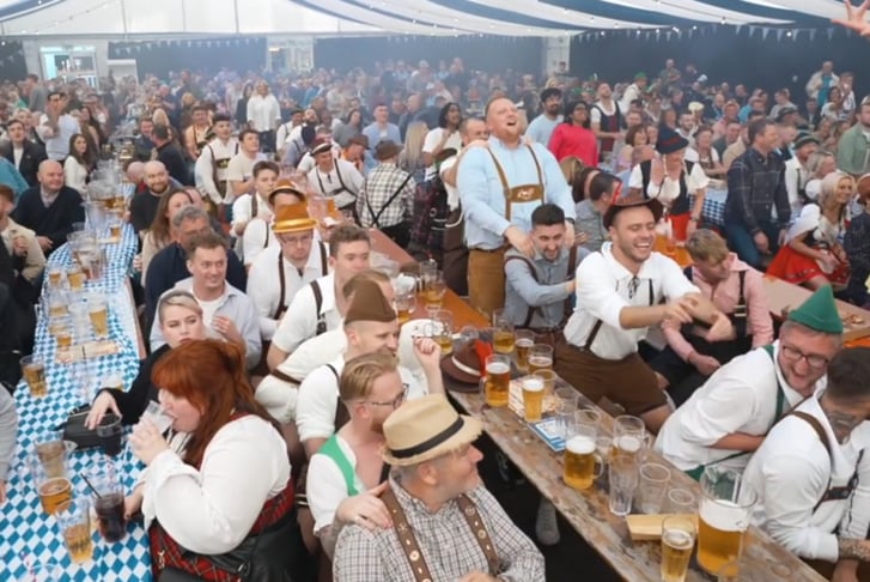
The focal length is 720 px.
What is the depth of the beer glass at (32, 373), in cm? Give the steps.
Edge pixels: (31, 354), (37, 397)
Physical size ≈ 16.7 cm
Apparent size = √((37 - 31)² + (397 - 354)²) = 43 px
Distance = focal length × physical size / apparent size = 720 × 16.7 / 43 = 279.6 cm
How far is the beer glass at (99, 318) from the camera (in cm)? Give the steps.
Edge pixels: (96, 293), (101, 337)
Physical size ≈ 20.4 cm
Apparent size = √((101 - 96)² + (337 - 293)²) = 44 px
Distance = focal length × physical size / apparent size = 720 × 20.4 / 44 = 333.8 cm
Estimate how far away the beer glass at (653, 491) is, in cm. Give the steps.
Edge pixels: (656, 462), (650, 513)
Physical size ≈ 14.1 cm
Apparent size = √((656 - 650)² + (513 - 462)²) = 51 px
Distance = focal length × physical size / apparent size = 720 × 14.1 / 51 = 199.1 cm
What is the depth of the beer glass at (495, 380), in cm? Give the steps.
Edge pixels: (499, 354), (494, 407)
Physical size ≈ 19.4 cm
Apparent size = √((499 - 494)² + (407 - 354)²) = 53 px
Distance = focal length × physical size / apparent size = 720 × 19.4 / 53 = 263.5 cm
